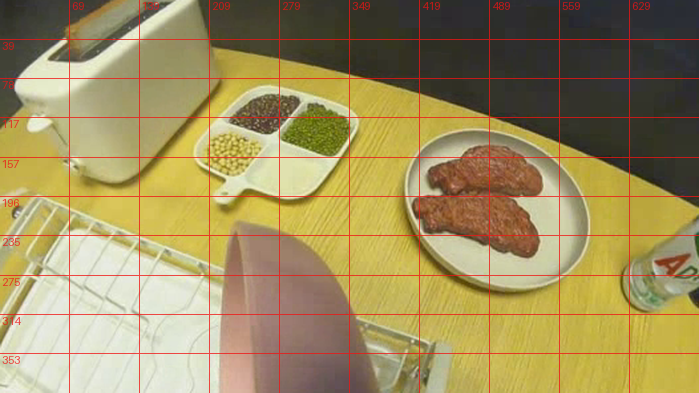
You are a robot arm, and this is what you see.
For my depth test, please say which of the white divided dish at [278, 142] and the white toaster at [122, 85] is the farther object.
The white divided dish
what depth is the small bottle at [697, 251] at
280 mm
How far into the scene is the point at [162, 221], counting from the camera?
408 mm
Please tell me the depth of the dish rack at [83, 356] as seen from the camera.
308 mm
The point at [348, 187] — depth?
442 mm
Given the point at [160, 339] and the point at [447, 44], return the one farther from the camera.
The point at [447, 44]
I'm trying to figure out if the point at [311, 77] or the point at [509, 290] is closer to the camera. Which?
The point at [509, 290]
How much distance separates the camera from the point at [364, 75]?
577 mm
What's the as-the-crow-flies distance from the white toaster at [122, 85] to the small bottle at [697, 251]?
539 mm
